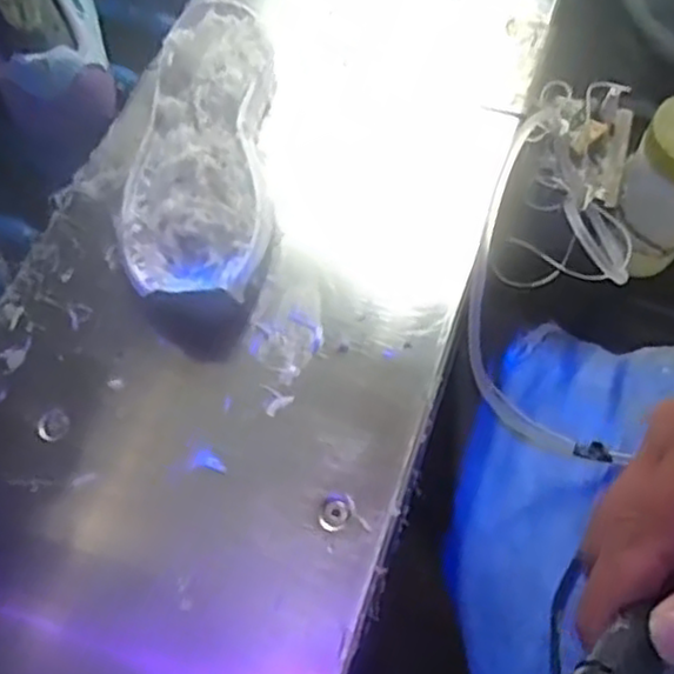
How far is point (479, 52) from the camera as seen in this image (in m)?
0.522

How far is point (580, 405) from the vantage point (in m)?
0.523

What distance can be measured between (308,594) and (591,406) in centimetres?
23.7

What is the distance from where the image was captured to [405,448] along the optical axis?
405mm

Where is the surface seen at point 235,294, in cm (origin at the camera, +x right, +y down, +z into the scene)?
(-5.0, -2.2, 41.8)

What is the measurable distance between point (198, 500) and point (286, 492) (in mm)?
43

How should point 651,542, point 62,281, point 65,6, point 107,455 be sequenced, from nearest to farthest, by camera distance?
point 651,542 → point 107,455 → point 62,281 → point 65,6

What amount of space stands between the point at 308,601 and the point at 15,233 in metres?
0.301

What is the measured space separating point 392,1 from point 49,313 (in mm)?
299

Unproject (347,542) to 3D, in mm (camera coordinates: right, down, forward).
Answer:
(6, 96, 384)

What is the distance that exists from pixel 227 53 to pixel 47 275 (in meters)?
0.167

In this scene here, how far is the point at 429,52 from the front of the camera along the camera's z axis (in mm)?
523

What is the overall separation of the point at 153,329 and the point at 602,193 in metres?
0.307

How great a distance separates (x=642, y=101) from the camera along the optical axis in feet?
2.836

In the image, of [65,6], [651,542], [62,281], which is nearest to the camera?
[651,542]

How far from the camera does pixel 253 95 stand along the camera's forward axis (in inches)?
19.31

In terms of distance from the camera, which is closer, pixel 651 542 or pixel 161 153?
pixel 651 542

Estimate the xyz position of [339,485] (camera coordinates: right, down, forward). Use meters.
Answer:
(0.002, 0.072, 0.397)

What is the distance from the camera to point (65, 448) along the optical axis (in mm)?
420

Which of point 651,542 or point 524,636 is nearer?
point 651,542

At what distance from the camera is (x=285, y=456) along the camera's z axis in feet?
1.333

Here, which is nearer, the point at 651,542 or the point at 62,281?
the point at 651,542

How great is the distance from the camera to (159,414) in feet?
1.380
